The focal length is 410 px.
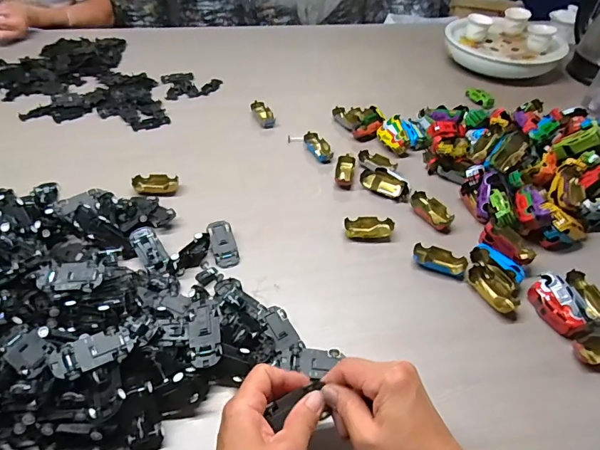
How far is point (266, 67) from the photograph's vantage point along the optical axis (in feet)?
2.829

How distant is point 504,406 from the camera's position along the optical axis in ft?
1.333

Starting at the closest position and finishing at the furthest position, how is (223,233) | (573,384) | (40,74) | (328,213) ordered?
(573,384)
(223,233)
(328,213)
(40,74)

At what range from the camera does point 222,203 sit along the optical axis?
586mm

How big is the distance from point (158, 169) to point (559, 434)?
588 millimetres

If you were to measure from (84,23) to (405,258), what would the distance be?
1.079 meters

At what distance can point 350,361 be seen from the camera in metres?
0.333

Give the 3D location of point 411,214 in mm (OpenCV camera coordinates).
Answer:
(156, -14, 574)

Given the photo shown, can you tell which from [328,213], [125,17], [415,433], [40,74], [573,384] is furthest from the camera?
[125,17]

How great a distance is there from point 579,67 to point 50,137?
1061 mm

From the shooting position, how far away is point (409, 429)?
0.280 m

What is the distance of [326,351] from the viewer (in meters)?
0.412

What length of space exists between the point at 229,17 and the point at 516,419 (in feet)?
7.049

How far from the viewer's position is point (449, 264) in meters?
0.516

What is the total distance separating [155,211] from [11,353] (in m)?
0.233

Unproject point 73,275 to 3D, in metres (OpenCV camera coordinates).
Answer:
(-0.227, 0.051, 0.414)

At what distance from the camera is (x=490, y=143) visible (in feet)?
2.050

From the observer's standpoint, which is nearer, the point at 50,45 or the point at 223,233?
the point at 223,233

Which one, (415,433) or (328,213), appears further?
(328,213)

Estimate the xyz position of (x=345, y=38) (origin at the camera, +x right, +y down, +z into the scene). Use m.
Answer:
(0.105, -0.429, 0.945)

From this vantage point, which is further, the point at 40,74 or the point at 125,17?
the point at 125,17

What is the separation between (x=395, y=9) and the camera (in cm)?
212.6

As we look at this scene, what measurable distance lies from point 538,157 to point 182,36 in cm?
81.3
